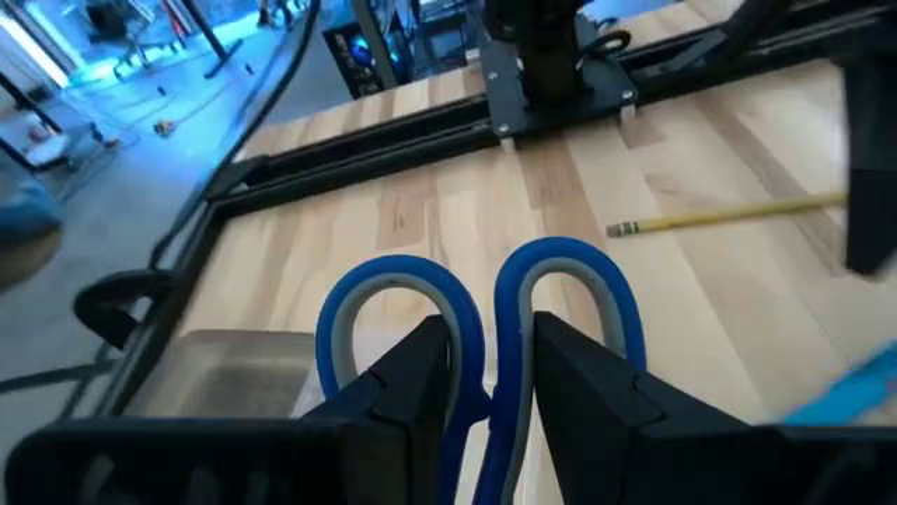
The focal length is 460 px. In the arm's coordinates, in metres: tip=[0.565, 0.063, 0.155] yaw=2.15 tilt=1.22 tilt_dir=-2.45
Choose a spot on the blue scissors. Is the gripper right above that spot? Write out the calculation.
Blue scissors: pixel (477, 323)
Where the gripper would land: (493, 336)
Offset right in the image ~ -0.001 m
Offset up in the image ~ -0.005 m, after correcting for the viewing angle (in raw pixels, the point is above the landing spot)
Image right, in the arm's axes = (cos(yaw), sin(yaw)) = (cos(2.15), sin(2.15)) = (-0.547, 0.837)
Image up, in the arm's axes = (-sin(yaw), cos(yaw)) = (-0.837, -0.547)
Move = offset right * image right + offset up * image up = -0.001 * (-0.547, 0.837) + (-0.005) * (-0.837, -0.547) = (0.005, 0.002) m
New position = tip + move = (0.565, 0.063) + (0.005, 0.002) = (0.570, 0.065) m
Distance to move = sqrt(0.005**2 + 0.002**2) = 0.005 m
Lined up (within 0.02 m)? 0.005 < 0.02, so yes
